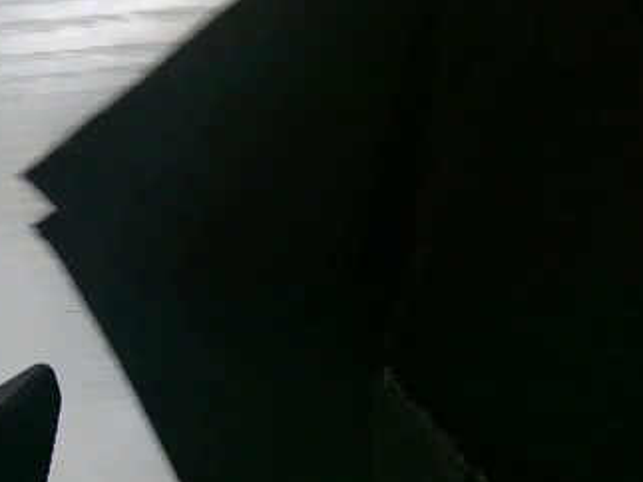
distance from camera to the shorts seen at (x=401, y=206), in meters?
0.18 m
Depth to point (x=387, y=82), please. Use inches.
7 in
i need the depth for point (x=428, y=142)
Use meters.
0.18 m
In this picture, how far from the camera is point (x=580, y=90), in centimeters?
17 cm
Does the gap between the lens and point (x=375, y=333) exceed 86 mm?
yes
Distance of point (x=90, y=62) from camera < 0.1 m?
no
